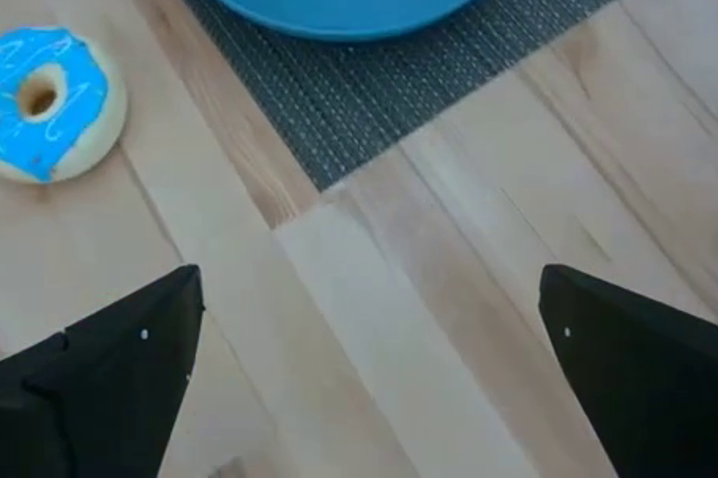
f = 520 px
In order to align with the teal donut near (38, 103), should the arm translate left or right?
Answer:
left
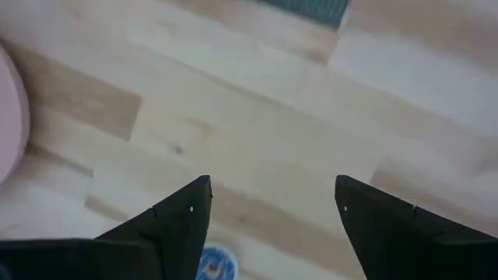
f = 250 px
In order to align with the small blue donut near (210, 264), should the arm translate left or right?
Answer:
left
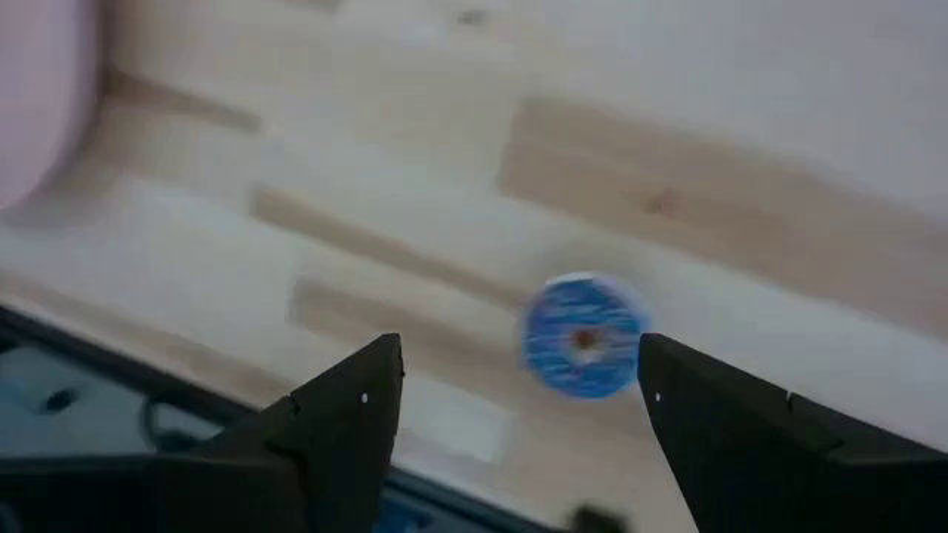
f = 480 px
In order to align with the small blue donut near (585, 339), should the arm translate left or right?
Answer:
right
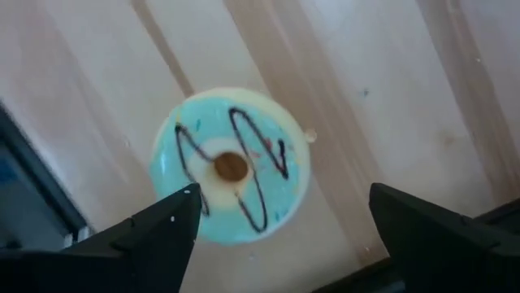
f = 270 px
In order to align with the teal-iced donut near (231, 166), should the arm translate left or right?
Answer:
left
